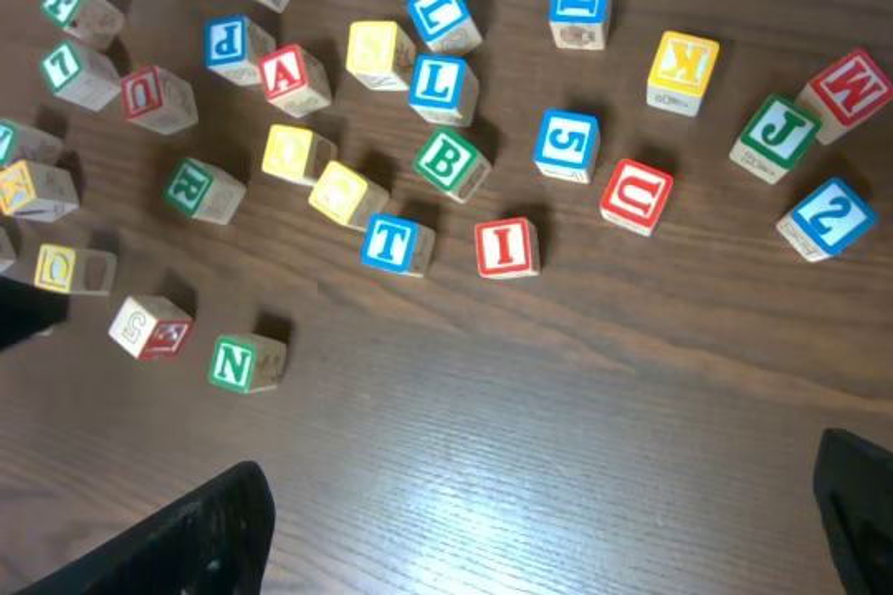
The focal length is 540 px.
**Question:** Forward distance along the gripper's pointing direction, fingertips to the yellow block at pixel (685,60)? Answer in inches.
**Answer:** 9.2 in.

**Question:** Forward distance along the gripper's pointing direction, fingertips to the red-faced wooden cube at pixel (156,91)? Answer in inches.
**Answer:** 11.6 in.

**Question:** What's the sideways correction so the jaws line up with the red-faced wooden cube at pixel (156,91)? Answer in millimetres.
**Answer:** Left: 241 mm.

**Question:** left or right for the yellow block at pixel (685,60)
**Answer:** Right.

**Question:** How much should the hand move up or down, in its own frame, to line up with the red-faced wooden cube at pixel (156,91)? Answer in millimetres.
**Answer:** Up: 48 mm.

